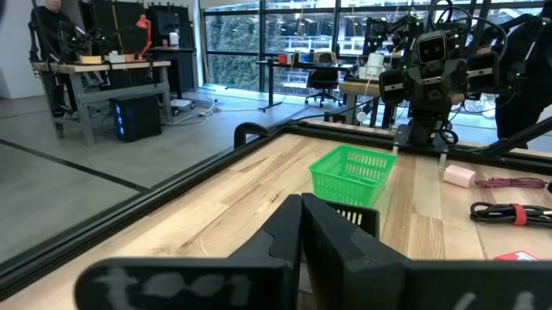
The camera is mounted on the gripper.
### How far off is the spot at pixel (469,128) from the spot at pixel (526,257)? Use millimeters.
3787 millimeters

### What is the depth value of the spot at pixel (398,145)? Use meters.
0.696 meters

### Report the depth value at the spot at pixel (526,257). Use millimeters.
309 millimeters

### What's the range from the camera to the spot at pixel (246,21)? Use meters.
4.714 meters

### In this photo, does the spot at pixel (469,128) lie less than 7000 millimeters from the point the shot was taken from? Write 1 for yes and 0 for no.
1

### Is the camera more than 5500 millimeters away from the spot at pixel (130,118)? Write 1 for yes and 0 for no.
0

